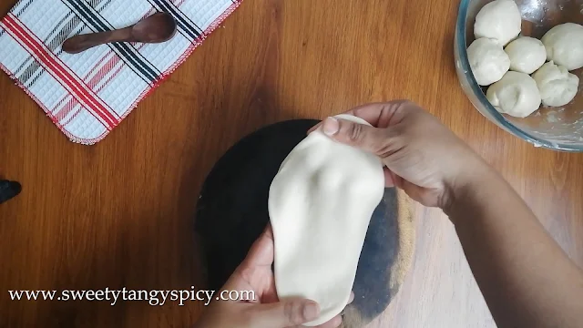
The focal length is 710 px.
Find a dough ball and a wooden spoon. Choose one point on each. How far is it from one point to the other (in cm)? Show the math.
Dough ball: pixel (515, 95), depth ≈ 72.8 cm
Wooden spoon: pixel (128, 34), depth ≈ 73.9 cm
Difference across the image ≈ 40.4 cm
Depth difference = 73.9 - 72.8 = 1.1 cm
Distance = √(difference across the image² + depth difference²) = √(40.4² + 1.1²) = 40.4 cm
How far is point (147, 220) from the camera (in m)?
0.737
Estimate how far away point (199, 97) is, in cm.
75.3
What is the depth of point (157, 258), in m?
0.734
